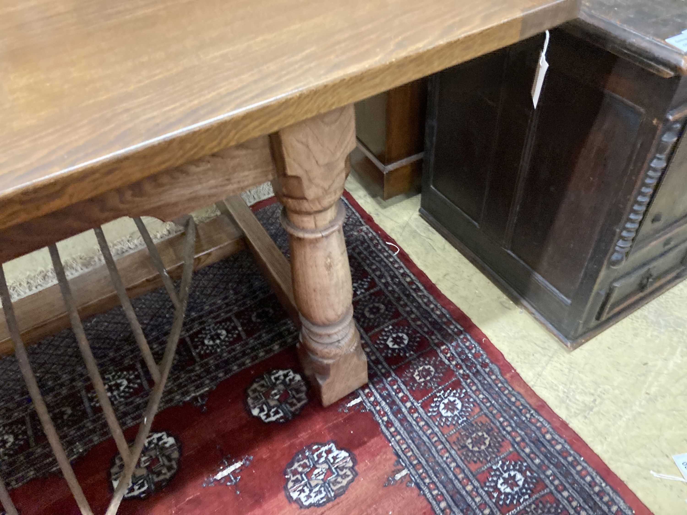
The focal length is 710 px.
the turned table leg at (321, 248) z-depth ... 144.8cm
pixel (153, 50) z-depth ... 119.5cm
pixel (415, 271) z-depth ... 214.9cm
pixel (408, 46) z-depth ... 118.1cm
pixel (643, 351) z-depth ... 191.2cm
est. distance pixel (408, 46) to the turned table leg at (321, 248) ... 45.4cm
